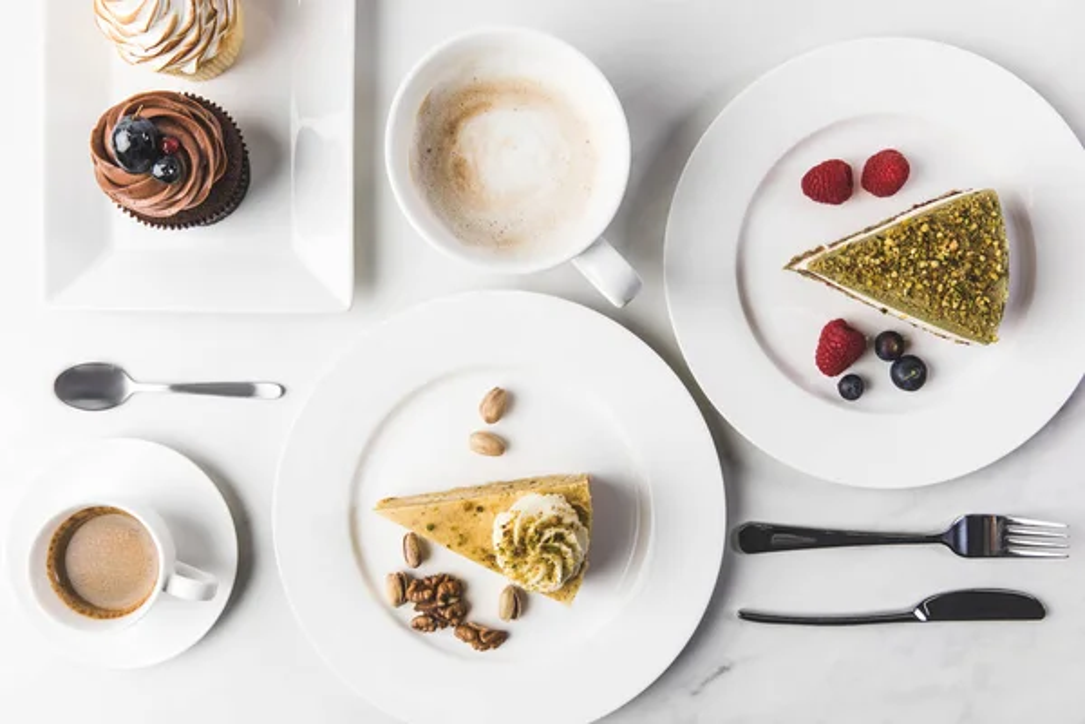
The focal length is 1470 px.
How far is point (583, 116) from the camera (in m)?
0.75
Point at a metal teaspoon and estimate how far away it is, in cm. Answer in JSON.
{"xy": [122, 388], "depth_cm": 79.5}
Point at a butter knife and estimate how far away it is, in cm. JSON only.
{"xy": [926, 610], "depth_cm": 79.3}
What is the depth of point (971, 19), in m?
0.78
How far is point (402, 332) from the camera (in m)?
0.77
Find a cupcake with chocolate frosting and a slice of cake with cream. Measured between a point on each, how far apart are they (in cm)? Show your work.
Cupcake with chocolate frosting: pixel (170, 160), depth: about 73.0 cm
Slice of cake with cream: pixel (510, 529), depth: about 75.3 cm
Difference across the image: about 25.1 cm
Depth difference = 75.3 - 73.0 = 2.3 cm
Distance = sqrt(difference across the image^2 + depth difference^2) = sqrt(25.1^2 + 2.3^2) = 25.2 cm
